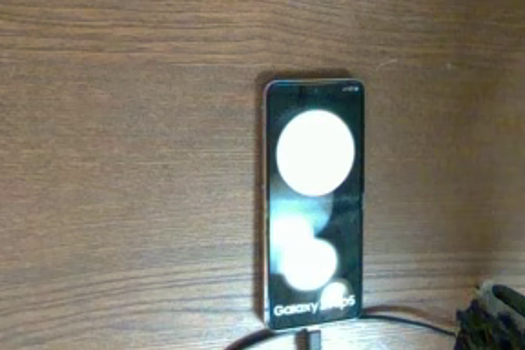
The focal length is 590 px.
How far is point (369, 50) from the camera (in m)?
0.401
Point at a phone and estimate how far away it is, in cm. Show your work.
Position in the image: (312, 108)
Edge pixels: (313, 81), (313, 323)
Size in the image = 323 − 81 = 242 px
Real size ≈ 16.1 cm
Depth = focal length × real size ÷ size in the image = 590 × 16.1 ÷ 242 = 39.3 cm
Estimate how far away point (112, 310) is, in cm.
36.2
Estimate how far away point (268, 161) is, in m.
0.378
